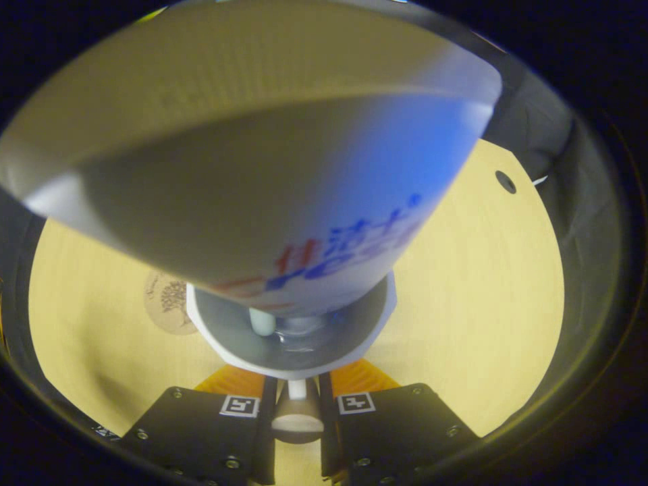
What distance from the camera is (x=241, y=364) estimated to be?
0.202 feet

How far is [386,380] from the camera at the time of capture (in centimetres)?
8.1

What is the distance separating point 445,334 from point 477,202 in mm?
202

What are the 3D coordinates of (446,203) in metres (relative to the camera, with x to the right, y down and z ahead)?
(0.156, -0.056, 0.238)

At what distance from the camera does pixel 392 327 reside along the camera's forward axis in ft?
0.590

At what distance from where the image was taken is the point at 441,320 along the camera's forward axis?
0.183 m

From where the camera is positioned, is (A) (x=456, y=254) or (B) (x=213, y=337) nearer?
(B) (x=213, y=337)

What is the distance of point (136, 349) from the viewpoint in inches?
5.56

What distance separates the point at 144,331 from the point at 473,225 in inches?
16.30

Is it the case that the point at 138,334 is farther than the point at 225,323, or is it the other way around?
the point at 138,334

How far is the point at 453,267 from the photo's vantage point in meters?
0.205

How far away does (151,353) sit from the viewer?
144mm

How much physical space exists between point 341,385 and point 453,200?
0.869 feet

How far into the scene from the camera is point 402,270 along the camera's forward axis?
0.202 m

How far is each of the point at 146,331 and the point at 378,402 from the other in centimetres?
23.3

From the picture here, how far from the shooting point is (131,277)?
0.173 meters

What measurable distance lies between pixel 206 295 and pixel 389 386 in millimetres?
93

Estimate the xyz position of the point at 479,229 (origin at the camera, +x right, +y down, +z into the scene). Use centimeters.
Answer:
(20.4, -2.2, 22.7)

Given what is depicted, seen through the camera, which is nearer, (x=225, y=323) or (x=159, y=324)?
(x=225, y=323)

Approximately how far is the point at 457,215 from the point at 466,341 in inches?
6.55

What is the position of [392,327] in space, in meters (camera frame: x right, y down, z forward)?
(0.066, 0.087, 0.180)
